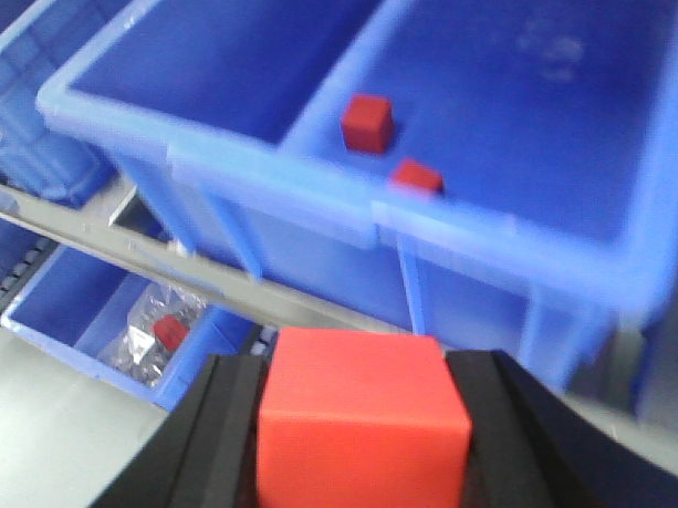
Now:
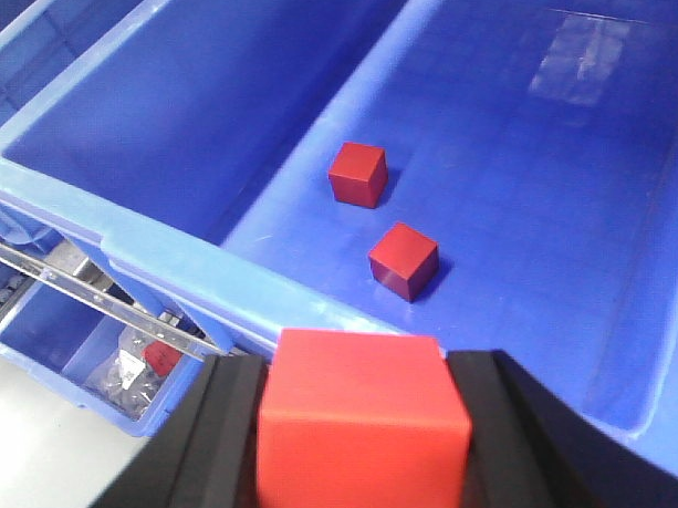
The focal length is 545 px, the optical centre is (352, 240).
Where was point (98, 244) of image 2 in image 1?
[163, 151]
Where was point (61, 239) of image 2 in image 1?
[95, 190]
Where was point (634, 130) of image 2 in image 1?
[612, 79]
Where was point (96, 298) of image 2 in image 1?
[127, 247]
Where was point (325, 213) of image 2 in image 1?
[338, 160]
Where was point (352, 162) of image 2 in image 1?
[362, 110]
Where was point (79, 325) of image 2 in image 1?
[86, 306]
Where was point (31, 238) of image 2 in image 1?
[66, 191]
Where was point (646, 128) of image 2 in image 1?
[622, 77]
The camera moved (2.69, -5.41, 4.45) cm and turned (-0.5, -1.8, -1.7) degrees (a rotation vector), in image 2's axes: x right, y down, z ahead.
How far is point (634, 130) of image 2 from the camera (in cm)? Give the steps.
Same point in image 1: (612, 79)
Lens distortion: small
With the camera's turn undone = (612, 79) rotated by (0.5, 1.8, 1.7) degrees = (639, 79)
Parallax in y = 79 - 130 = -51 px
Pixels from centre = 79 - 240 = -161 px
Depth = (focal length * move down - pixels from centre * move ahead) / parallax = (545 * (-5.41) - (-161) * 4.45) / (-51) = (-2948.45 - (-716.45)) / (-51) = -2232 / (-51) = 43.8 cm
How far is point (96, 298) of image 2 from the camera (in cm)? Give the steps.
Same point in image 1: (127, 247)
Lens distortion: small
With the camera's turn undone = (127, 247) rotated by (0.5, 1.8, 1.7) degrees = (147, 236)
Parallax in y = 236 - 298 = -62 px
Pixels from centre = 236 - 240 = -4 px
Depth = (focal length * move down - pixels from centre * move ahead) / parallax = (545 * (-5.41) - (-4) * 4.45) / (-62) = (-2948.45 - (-17.8)) / (-62) = -2930.65 / (-62) = 47.3 cm
